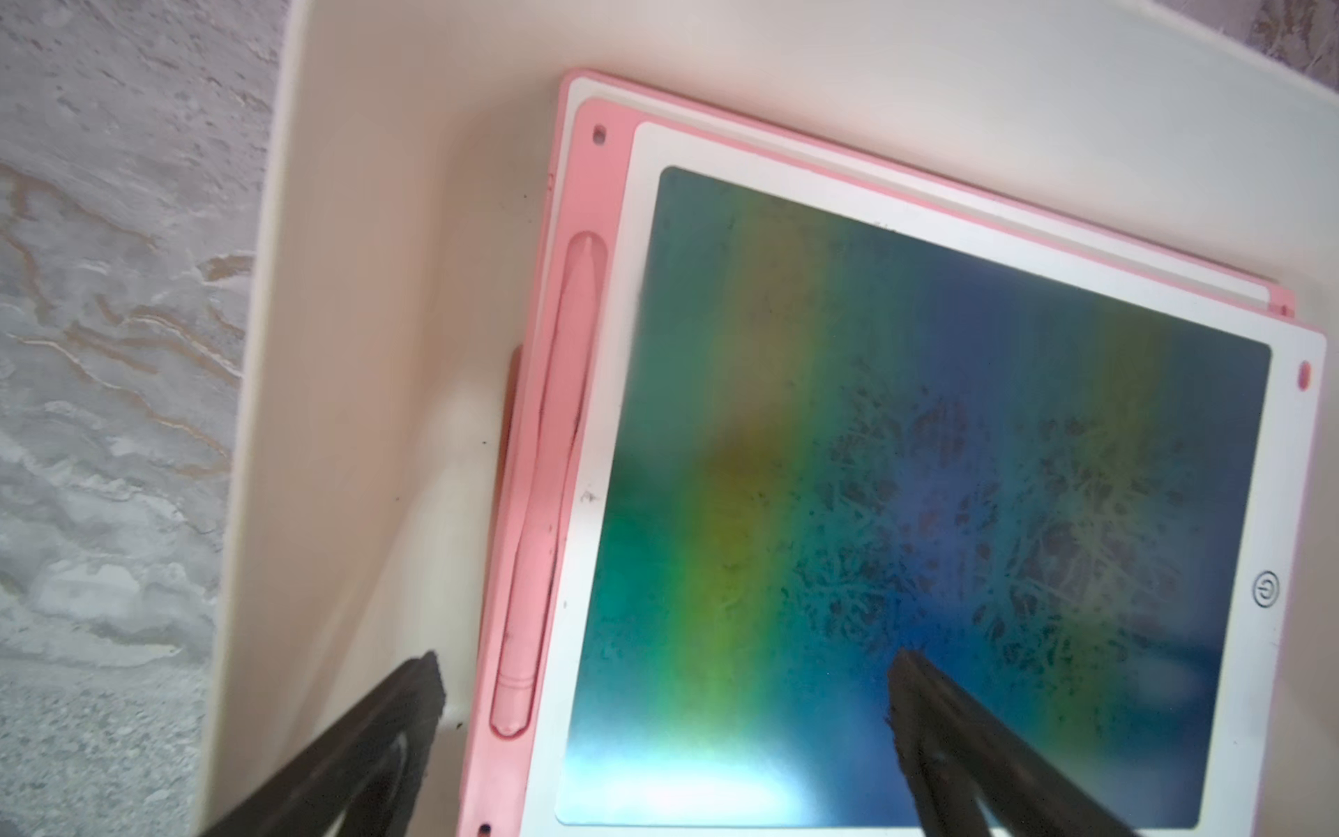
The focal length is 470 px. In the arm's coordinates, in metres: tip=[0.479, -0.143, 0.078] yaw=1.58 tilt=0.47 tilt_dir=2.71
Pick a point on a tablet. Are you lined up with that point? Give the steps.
Tablet: pixel (890, 413)
Going straight down, the gripper lands at: (638, 604)
Error right in the image ≈ 0.077 m
Error up in the image ≈ 0.048 m
Image right, in the arm's axes = (cos(yaw), sin(yaw)) = (cos(1.58), sin(1.58)) = (-0.009, 1.000)
Image up, in the arm's axes = (-sin(yaw), cos(yaw)) = (-1.000, -0.009)
Move = error right * image right + error up * image up = 0.077 * (-0.009, 1.000) + 0.048 * (-1.000, -0.009) = (-0.049, 0.077) m
Goal = tip + move = (0.479, -0.143) + (-0.049, 0.077) = (0.430, -0.066) m
Length of the move = sqrt((-0.049)^2 + 0.077^2) = 0.091 m
Lined up (within 0.02 m)? 0.091 >= 0.02, so no
